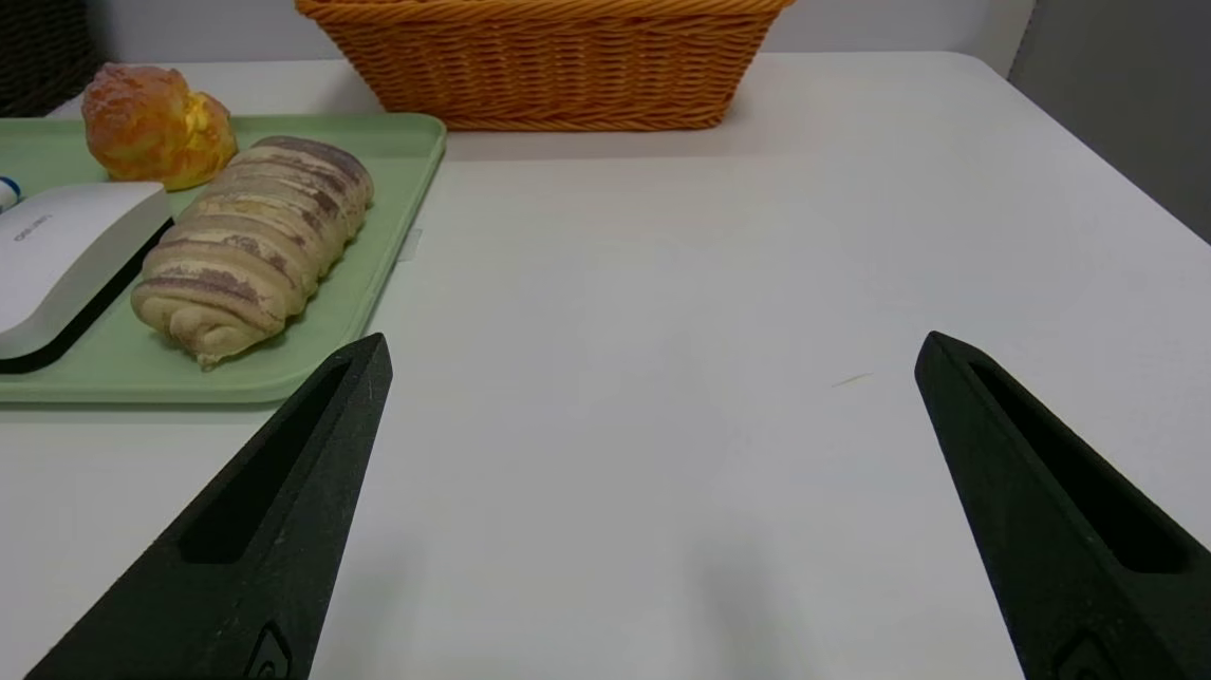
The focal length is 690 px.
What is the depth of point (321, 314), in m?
0.295
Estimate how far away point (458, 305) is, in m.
0.301
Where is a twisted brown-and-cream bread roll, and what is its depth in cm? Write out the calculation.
Position in the image: (245, 255)
Opposite edges: (198, 197), (313, 292)
Apparent span = √((313 - 198)² + (292 - 197)²) = 149 px
Actual span ≈ 6.2 cm
Distance = focal length × actual span / apparent span = 690 × 6.2 / 149 = 28.7 cm
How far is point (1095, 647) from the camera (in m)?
0.071
